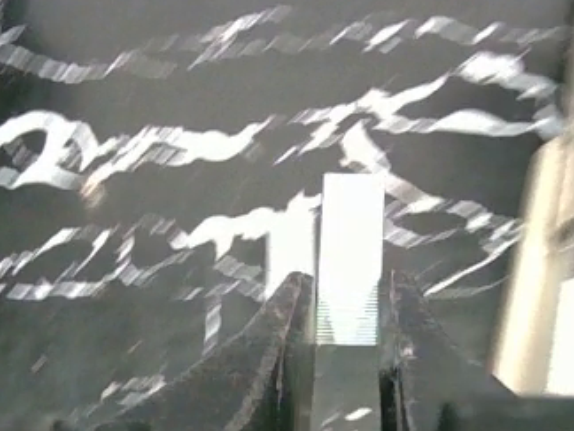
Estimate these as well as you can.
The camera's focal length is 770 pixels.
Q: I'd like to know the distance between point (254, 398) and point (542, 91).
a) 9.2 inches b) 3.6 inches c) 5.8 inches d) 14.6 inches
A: a
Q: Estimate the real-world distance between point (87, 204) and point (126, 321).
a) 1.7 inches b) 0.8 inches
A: a
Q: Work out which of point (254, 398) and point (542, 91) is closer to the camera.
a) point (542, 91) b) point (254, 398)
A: b
